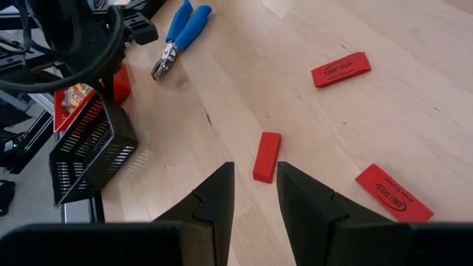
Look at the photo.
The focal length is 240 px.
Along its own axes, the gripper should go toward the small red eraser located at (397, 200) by 10.8 cm to the right and 5.2 cm down.
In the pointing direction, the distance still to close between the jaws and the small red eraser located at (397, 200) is 5.0 cm.
